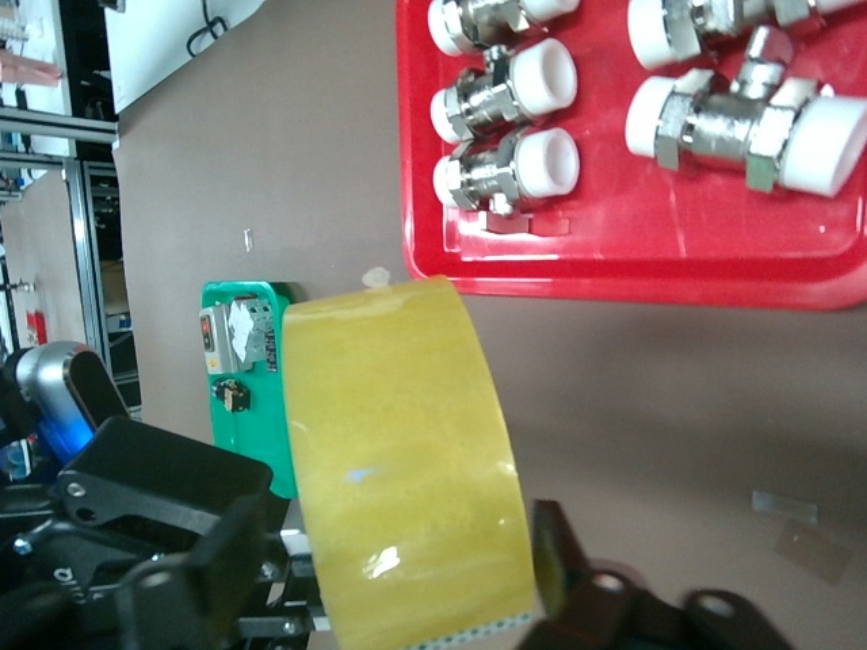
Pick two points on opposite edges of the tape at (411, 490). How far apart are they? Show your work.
Physical size ≈ 5.1 cm
Edge pixels: (300, 489), (509, 447)
Size in the image = √((509 - 300)² + (489 - 447)²) = 213 px
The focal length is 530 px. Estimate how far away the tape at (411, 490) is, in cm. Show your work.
Depth = focal length · physical size / size in the image = 530 · 5.1 / 213 = 12.7 cm
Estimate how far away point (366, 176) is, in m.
0.527
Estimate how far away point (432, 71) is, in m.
0.425
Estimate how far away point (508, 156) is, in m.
0.338
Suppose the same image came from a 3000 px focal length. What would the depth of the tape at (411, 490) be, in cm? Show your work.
Depth = focal length · physical size / size in the image = 3000 · 5.1 / 213 = 71.8 cm
